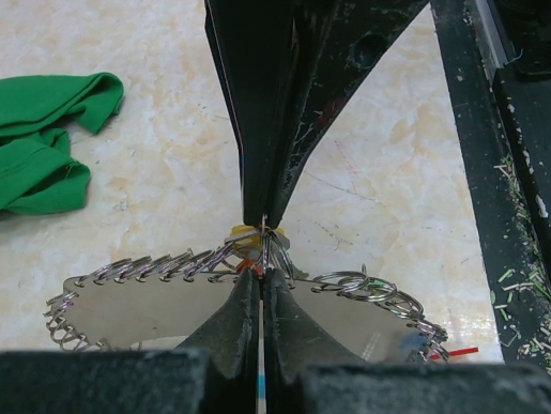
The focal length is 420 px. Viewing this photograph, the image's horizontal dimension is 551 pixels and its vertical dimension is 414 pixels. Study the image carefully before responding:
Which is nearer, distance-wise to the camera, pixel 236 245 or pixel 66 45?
pixel 236 245

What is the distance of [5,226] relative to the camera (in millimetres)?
343

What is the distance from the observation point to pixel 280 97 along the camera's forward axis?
111 mm

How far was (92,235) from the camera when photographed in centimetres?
32.4

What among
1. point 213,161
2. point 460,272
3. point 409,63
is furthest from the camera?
point 409,63

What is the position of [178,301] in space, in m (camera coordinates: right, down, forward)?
(-0.039, 0.038, 0.166)

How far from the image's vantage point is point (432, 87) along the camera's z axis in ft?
1.200

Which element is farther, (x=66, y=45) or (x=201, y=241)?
(x=66, y=45)

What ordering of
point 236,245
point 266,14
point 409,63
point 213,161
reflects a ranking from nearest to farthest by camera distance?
point 266,14 → point 236,245 → point 213,161 → point 409,63

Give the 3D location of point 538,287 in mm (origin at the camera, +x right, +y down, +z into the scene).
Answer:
(169, 52, 269)

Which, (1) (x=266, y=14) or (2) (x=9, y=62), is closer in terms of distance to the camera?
(1) (x=266, y=14)

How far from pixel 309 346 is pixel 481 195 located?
278 mm

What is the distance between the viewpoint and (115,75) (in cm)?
40.4

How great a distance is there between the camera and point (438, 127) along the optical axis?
1.109 feet

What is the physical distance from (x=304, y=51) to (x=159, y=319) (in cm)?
12.7

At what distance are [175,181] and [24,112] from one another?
16.4cm

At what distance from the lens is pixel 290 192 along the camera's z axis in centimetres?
13.9

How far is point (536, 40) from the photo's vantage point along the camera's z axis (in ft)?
1.202

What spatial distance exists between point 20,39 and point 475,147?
0.542 metres

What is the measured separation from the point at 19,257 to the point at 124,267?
0.218 metres

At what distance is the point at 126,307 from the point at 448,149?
0.262m

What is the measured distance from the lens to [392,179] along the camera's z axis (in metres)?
0.315

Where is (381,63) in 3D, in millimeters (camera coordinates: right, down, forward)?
(97, -132, 393)
